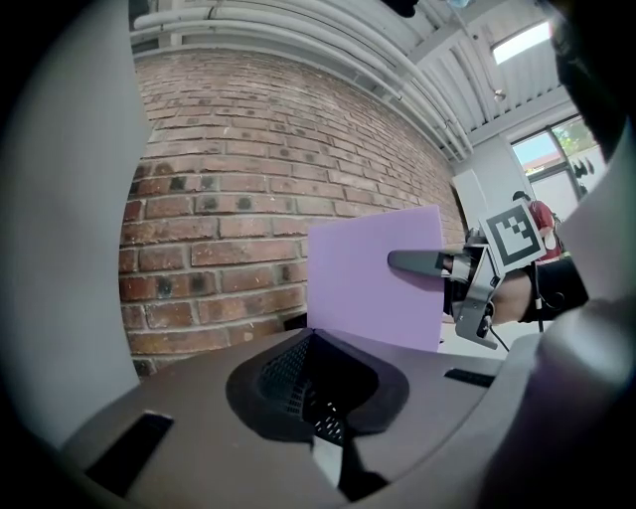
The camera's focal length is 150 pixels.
From where the picture was taken, pixel <271, 218> is about 356 millimeters away.
Along the camera's viewing axis, pixel <388, 350> is 71 millimeters out.
Looking through the camera, pixel <423, 231> is about 178 millimeters away.
The estimated distance from pixel <388, 350> to pixel <358, 191> is 536 millimeters.
From the camera's viewpoint, the closer of pixel <358, 191> and pixel <434, 295> is pixel <434, 295>.
